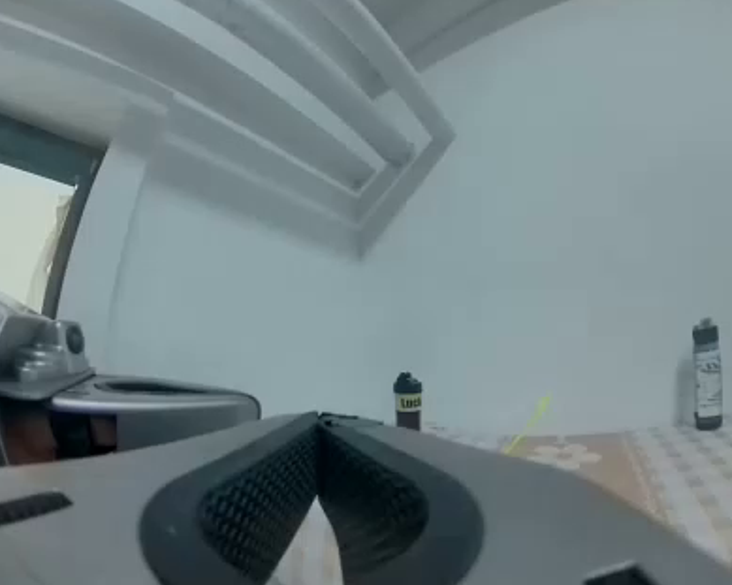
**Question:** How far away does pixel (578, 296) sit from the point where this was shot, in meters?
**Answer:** 0.789 m.

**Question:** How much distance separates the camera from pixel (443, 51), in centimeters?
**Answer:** 119.8 cm.

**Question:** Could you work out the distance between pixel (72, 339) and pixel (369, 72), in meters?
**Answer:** 1.978 m.

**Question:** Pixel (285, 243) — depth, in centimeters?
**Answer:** 97.2 cm.

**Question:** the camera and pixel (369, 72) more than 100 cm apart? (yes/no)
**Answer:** Yes.

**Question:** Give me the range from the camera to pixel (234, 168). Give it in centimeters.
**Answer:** 84.6 cm.

